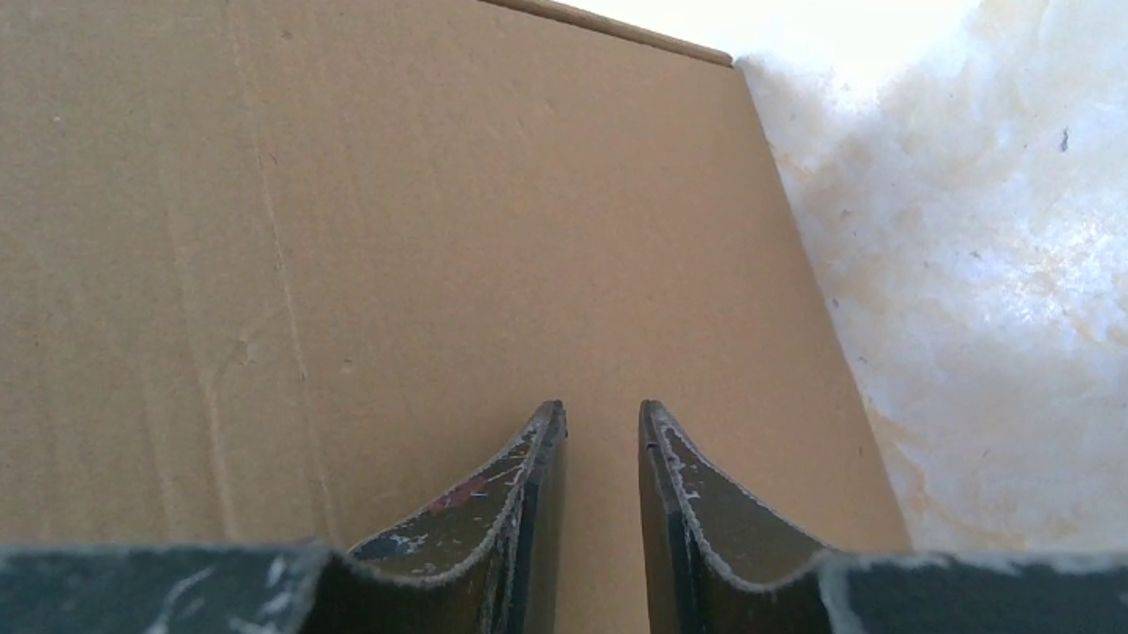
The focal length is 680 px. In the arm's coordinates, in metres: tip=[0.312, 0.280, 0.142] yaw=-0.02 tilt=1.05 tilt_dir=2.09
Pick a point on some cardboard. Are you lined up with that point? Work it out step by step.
Cardboard: pixel (372, 205)
Going straight down, the gripper lands at: (813, 377)
Error right in the picture ≈ -0.036 m
Error up in the picture ≈ 0.044 m
Picture right, in the arm's axes = (cos(yaw), sin(yaw)) = (cos(-0.02), sin(-0.02)) = (1.000, -0.020)
Picture up, in the arm's axes = (-sin(yaw), cos(yaw)) = (0.020, 1.000)
Move = error right × picture right + error up × picture up = -0.036 × (1.000, -0.020) + 0.044 × (0.020, 1.000) = (-0.035, 0.045) m
Goal = tip + move = (0.312, 0.280) + (-0.035, 0.045) = (0.277, 0.325) m
Distance to move = √((-0.035)² + 0.045²) = 0.057 m
Lined up (within 0.02 m)? 0.057 ≥ 0.02, so no
